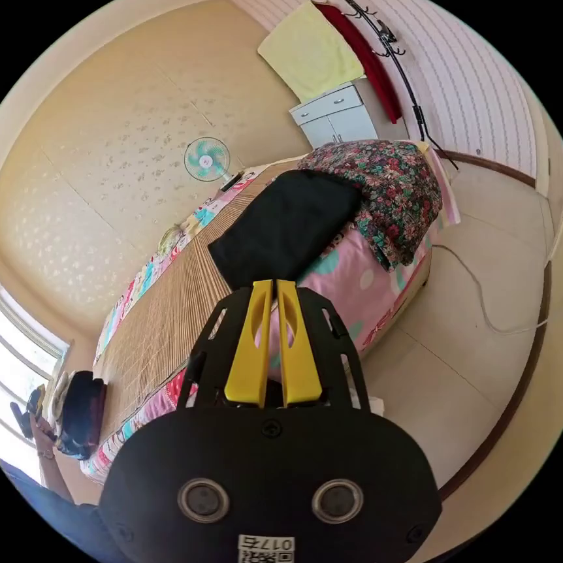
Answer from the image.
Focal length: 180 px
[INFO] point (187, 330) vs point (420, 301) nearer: Point (187, 330)
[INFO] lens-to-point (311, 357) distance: 0.072 metres
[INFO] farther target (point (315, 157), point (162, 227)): Point (162, 227)
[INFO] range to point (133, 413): 0.309 metres
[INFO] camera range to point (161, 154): 1.116 metres
